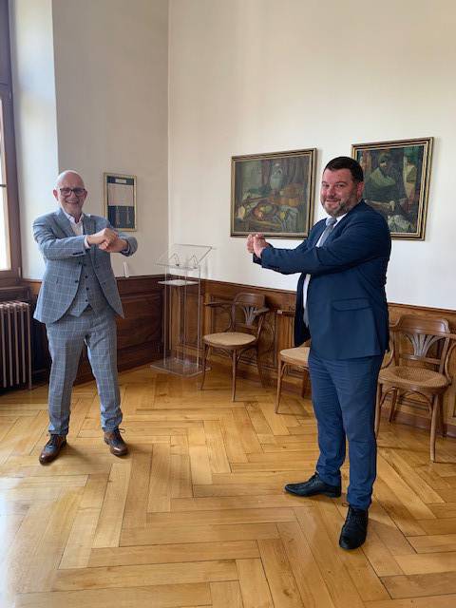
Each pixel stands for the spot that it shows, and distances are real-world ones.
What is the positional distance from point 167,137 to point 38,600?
4.05 metres

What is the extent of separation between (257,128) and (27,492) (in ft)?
10.6

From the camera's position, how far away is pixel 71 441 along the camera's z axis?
302cm

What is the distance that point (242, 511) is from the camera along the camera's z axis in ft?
7.67

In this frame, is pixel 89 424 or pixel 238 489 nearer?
pixel 238 489

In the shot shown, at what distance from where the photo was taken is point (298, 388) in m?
4.01

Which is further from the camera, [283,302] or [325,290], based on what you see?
[283,302]

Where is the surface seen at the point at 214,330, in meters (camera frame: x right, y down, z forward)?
(-0.14, 0.26, 4.60)

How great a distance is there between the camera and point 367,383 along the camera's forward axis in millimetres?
2107

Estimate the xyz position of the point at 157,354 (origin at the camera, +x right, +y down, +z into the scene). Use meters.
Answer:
(-0.74, 0.53, 4.91)

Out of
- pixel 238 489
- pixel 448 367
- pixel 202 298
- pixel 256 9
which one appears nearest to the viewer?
pixel 238 489

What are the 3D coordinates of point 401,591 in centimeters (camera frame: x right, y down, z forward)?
(68, 113, 185)

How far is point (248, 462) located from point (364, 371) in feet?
3.61

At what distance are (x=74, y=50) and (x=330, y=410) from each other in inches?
137

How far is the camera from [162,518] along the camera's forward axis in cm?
227

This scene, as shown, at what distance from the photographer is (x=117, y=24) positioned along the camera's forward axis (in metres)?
4.11

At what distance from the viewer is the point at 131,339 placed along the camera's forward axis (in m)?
4.60

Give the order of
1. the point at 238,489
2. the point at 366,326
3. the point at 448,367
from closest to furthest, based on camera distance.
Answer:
the point at 366,326, the point at 238,489, the point at 448,367

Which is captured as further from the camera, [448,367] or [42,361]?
[42,361]

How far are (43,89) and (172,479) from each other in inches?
125

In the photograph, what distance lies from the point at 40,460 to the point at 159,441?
729 millimetres

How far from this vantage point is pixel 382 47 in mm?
3279

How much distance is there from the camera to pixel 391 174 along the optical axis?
10.9ft
